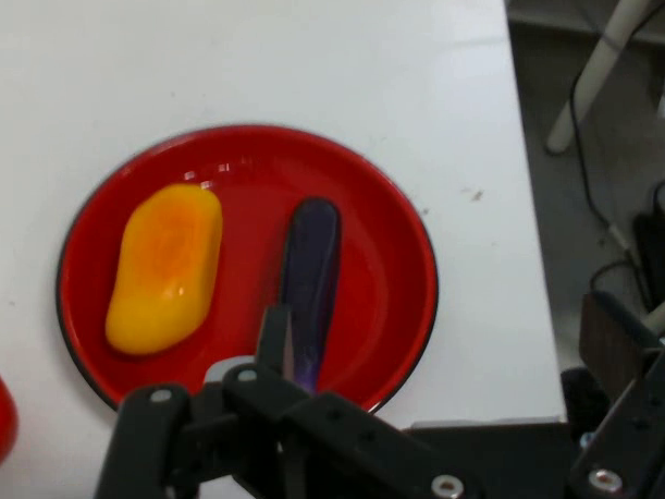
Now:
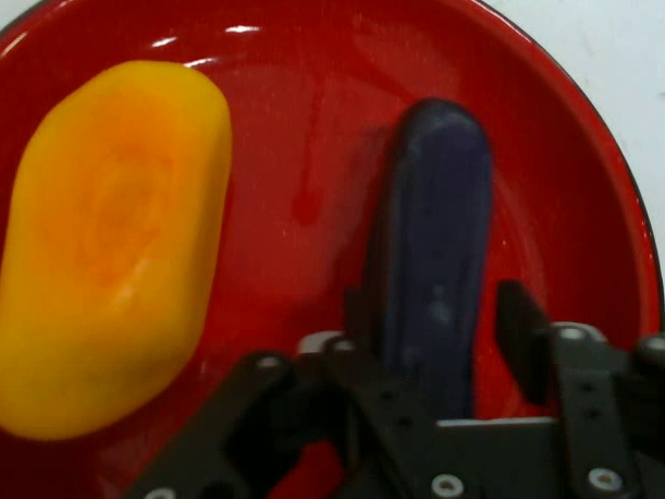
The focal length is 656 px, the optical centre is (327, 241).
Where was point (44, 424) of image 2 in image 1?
[138, 341]
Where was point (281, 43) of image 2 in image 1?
[247, 173]
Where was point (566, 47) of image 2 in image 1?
[405, 169]
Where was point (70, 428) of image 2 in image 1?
[149, 345]
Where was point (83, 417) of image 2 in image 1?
[155, 339]
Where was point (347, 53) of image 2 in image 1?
[282, 177]
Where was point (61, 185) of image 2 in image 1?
[144, 239]
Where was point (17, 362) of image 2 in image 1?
[127, 312]
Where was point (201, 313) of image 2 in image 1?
[207, 299]
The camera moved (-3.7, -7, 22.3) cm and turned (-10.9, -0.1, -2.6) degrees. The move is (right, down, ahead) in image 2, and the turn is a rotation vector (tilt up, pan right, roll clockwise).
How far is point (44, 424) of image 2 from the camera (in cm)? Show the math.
Match in image 1: (138, 341)
Lens distortion: small
With the camera's turn undone = (138, 341) rotated by (10.9, 0.1, 2.6) degrees = (140, 207)
Parallax in y = 207 - 424 = -217 px
Pixels from centre = 207 - 241 = -34 px
Depth = (focal length * move down - pixels from centre * move ahead) / parallax = (656 * (-7) - (-34) * 22.3) / (-217) = (-4592 - (-758.2)) / (-217) = -3833.8 / (-217) = 17.7 cm
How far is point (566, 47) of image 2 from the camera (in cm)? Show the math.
Match in image 1: (405, 169)
Lens distortion: small
With the camera's turn undone = (405, 169) rotated by (10.9, 0.1, 2.6) degrees = (416, 42)
Parallax in x = 416 - 566 = -150 px
Pixels from centre = 416 - 327 = 89 px
Depth = (focal length * move right - pixels from centre * move ahead) / parallax = (656 * (-3.7) - 89 * 22.3) / (-150) = (-2427.2 - 1984.7) / (-150) = -4411.9 / (-150) = 29.4 cm
